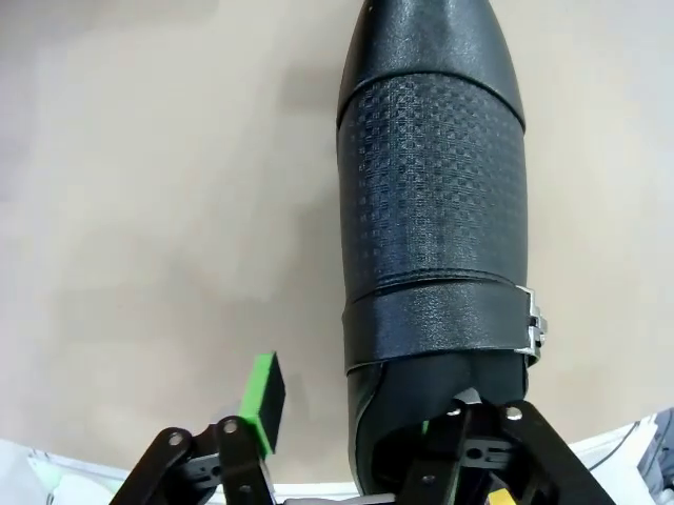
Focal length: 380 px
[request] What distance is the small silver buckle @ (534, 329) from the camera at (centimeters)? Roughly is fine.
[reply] 12 cm
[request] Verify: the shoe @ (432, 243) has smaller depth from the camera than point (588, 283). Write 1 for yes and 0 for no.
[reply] 1
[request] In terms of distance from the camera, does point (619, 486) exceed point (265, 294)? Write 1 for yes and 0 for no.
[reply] 1
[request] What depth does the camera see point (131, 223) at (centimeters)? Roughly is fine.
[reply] 18 cm
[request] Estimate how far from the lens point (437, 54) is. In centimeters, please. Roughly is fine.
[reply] 12 cm
